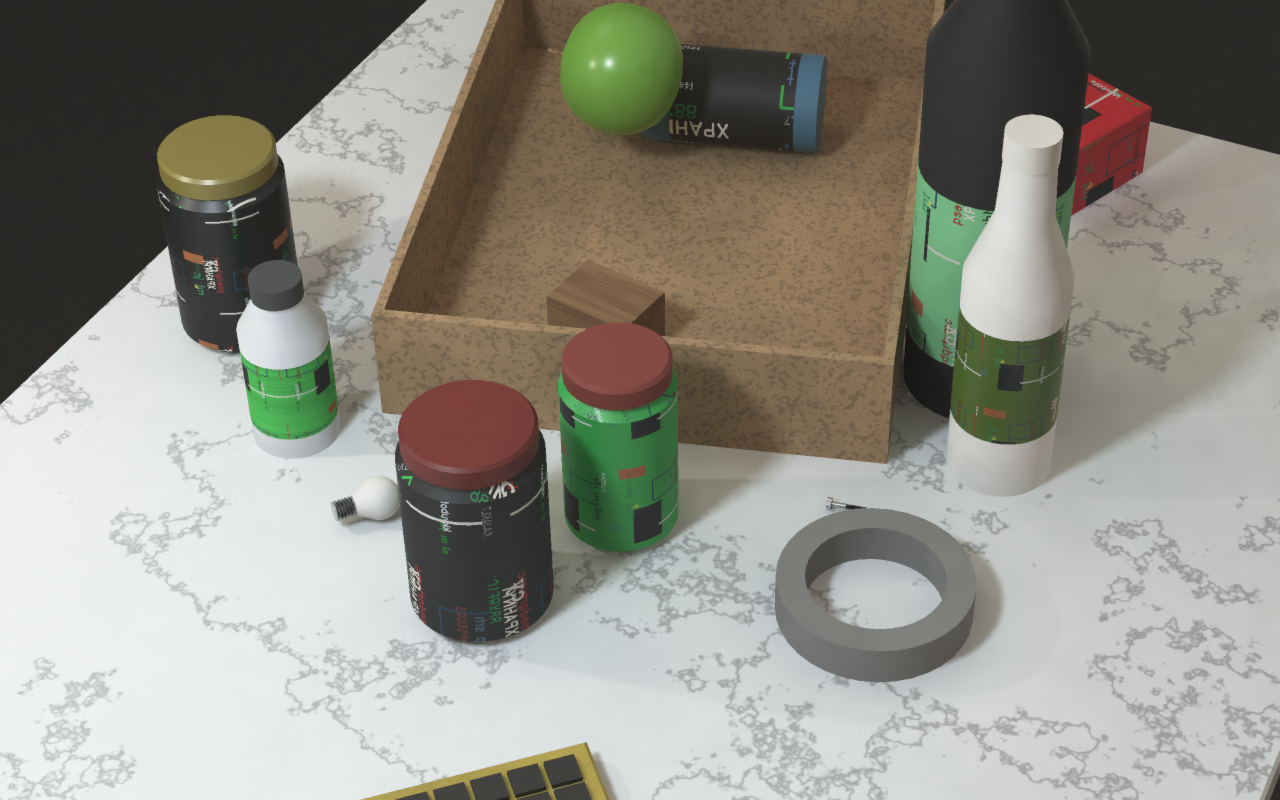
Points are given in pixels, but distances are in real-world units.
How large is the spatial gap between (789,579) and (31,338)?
1559 mm

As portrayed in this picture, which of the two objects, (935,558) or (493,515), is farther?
(935,558)

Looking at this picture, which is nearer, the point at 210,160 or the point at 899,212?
the point at 210,160

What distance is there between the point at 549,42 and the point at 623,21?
20.6cm

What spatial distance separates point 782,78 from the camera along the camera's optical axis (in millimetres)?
1600

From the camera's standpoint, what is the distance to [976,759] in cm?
124.7

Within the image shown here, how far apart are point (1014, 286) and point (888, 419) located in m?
0.131

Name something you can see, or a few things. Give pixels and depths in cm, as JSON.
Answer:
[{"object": "bottle", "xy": [1013, 324], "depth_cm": 131.0}]

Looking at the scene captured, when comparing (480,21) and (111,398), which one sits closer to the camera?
(111,398)

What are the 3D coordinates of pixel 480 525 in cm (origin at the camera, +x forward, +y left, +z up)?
(125.0, 8.1, -6.4)

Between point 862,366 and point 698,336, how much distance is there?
0.519 ft

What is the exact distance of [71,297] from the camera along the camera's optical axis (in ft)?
8.943

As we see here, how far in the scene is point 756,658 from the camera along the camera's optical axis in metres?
1.302

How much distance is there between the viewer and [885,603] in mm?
1331

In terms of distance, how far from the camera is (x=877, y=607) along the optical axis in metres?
1.329

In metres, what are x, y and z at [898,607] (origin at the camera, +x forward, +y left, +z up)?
(1.328, -0.140, -0.113)

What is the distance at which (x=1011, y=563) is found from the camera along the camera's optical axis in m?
1.352

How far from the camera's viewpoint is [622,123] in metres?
1.553
